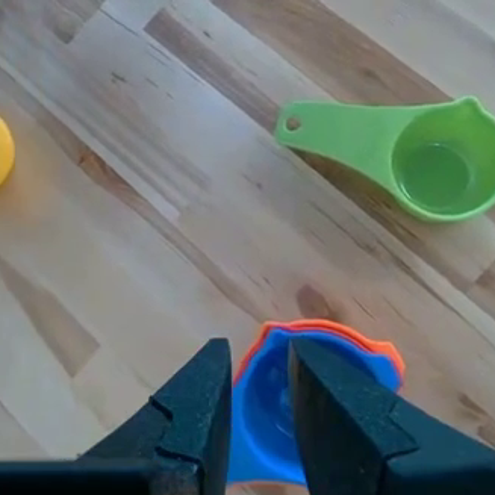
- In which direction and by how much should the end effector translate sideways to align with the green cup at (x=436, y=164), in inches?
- 4.8 inches right
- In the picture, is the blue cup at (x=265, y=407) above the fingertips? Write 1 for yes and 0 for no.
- 0
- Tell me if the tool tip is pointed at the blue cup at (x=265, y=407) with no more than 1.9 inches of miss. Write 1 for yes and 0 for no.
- 0
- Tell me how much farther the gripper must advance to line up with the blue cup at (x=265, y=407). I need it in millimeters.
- 126 millimeters
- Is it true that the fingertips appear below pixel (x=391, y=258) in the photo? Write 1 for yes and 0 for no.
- 1
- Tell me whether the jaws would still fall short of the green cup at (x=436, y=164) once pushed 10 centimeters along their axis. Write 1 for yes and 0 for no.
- 1
